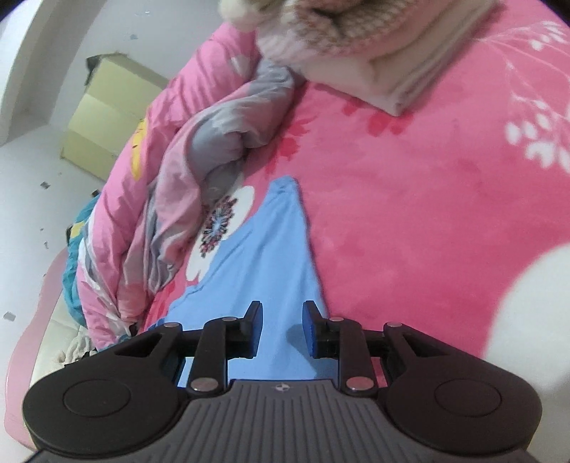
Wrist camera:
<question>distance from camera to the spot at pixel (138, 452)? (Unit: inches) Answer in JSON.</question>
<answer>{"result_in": 1.3}</answer>
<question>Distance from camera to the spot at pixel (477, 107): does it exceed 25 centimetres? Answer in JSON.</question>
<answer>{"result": false}</answer>
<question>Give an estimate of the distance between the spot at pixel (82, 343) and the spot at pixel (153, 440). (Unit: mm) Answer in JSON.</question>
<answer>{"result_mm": 1253}</answer>
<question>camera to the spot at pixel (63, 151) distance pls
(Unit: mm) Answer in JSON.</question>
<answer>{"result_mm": 1729}</answer>
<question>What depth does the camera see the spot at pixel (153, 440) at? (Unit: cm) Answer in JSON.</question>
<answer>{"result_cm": 3.6}</answer>
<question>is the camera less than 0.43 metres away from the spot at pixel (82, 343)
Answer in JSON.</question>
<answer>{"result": false}</answer>
